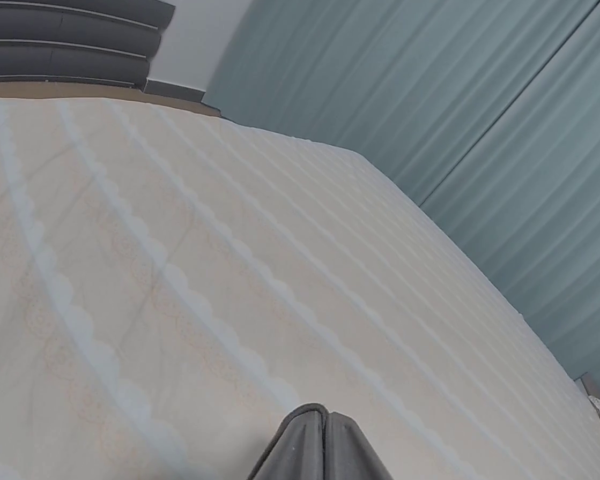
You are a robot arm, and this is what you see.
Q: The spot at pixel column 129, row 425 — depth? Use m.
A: Roughly 0.109m.
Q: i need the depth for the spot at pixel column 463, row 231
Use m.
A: Around 1.176m.
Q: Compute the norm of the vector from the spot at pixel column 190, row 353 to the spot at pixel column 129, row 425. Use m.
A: Estimated: 0.056m.
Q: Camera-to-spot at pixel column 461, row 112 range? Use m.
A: 1.084m.
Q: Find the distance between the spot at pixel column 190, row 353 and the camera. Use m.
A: I'd estimate 0.158m.
